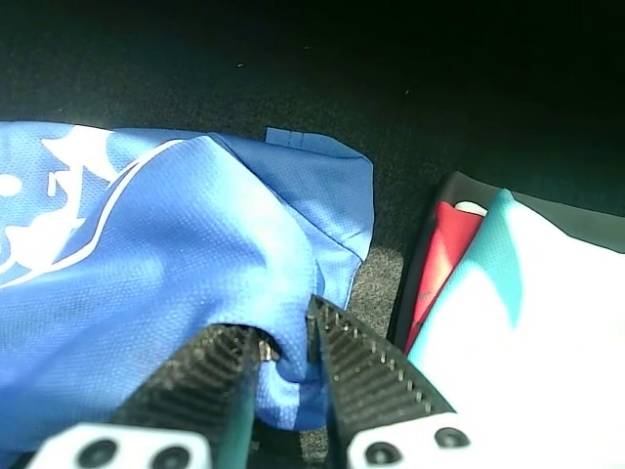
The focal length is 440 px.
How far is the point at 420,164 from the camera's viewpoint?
23.9 cm

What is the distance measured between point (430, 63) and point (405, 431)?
0.700 feet

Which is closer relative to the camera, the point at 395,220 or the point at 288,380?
the point at 288,380

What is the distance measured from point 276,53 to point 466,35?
0.11 metres

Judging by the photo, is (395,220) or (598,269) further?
(395,220)

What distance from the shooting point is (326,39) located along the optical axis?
0.772ft

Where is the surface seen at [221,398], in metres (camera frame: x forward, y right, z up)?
(0.092, -0.021, -0.034)

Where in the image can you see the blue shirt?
(147, 245)

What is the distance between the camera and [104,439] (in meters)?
0.07

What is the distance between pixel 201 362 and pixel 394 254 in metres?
0.15

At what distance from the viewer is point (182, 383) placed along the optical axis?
94mm

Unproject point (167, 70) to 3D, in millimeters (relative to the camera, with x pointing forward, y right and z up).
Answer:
(222, -78, 82)

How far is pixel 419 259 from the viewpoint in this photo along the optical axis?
0.22m

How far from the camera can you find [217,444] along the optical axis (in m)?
0.08

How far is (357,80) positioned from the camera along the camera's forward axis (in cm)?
23.6

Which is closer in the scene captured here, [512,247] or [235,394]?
[235,394]

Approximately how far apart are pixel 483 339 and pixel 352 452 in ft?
0.37

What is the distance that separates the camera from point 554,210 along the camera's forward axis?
0.23 meters
